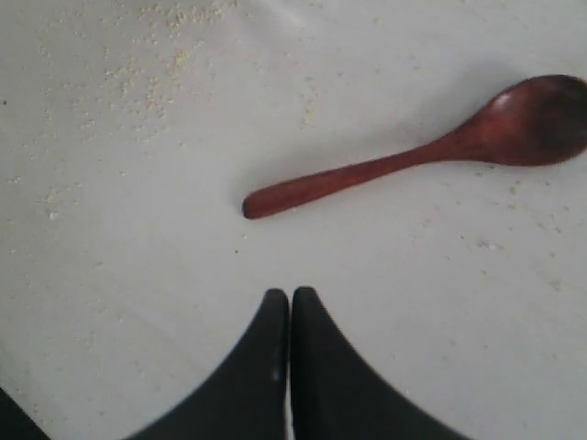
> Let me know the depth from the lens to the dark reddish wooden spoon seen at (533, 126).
about 0.212 m
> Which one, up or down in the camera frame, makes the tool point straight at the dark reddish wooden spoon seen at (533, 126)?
up
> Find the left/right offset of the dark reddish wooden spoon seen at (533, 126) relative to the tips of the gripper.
right by 0.114 m
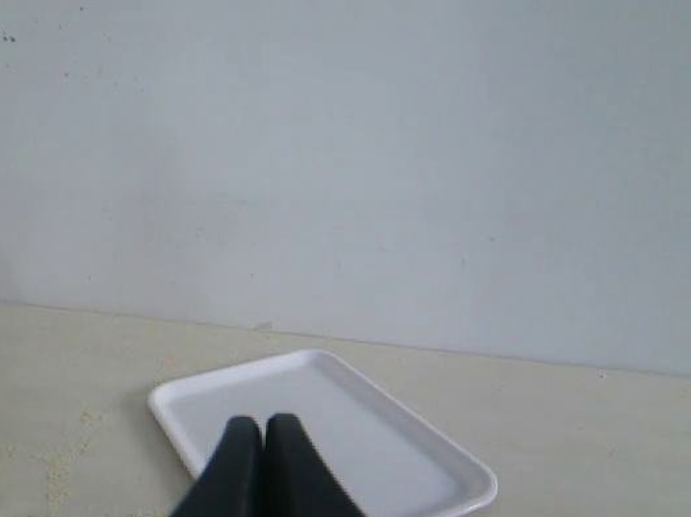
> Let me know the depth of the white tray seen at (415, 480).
about 0.481 m
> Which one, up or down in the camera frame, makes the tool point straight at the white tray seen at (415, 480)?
down
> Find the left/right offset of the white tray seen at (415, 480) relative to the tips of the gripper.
right by 0.113 m
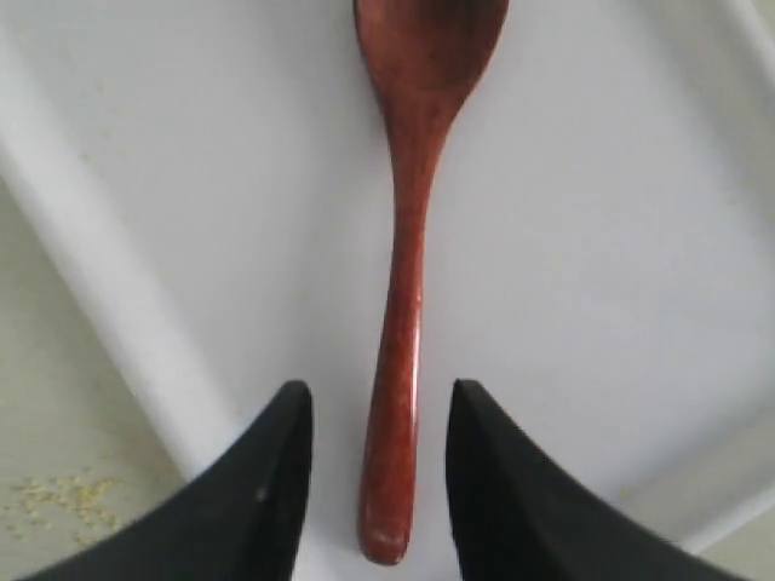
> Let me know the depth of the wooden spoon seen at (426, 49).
about 0.150 m
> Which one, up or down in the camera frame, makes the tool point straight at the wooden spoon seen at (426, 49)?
up
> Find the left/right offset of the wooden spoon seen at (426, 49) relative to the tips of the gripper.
right by 0.012 m
